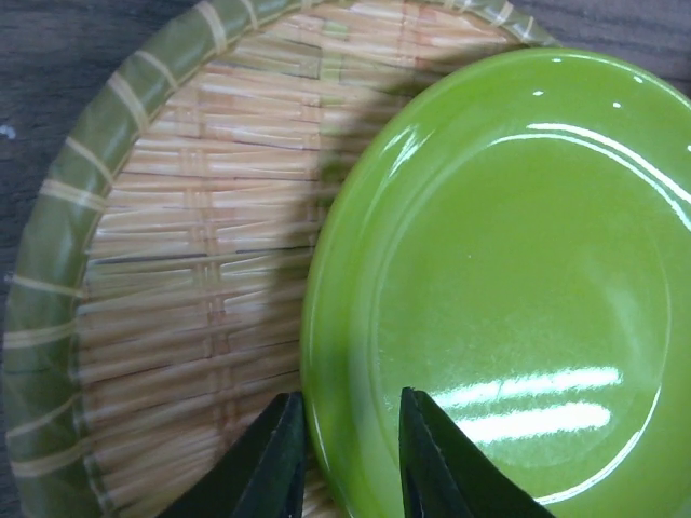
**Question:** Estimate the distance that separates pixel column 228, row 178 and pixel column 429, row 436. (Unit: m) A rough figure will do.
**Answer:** Approx. 0.07 m

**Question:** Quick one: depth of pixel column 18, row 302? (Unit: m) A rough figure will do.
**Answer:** Approx. 0.07 m

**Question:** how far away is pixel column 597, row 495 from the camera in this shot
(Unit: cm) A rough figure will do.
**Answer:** Approx. 14 cm

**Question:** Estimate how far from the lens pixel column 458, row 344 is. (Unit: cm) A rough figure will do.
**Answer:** Approx. 12 cm

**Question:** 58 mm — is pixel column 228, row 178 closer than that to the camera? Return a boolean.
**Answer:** False

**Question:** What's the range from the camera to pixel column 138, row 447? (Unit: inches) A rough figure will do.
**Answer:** Approx. 4 in

